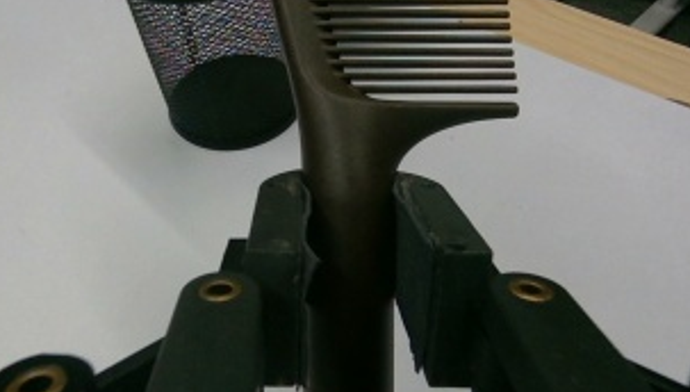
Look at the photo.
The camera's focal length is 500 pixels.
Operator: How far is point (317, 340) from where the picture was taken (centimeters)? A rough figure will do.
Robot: 10 centimeters
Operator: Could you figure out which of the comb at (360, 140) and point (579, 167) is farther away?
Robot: point (579, 167)
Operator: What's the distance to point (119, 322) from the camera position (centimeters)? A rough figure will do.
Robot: 21 centimeters
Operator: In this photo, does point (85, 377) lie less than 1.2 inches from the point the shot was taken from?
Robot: no
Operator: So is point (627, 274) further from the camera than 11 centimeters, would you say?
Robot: yes
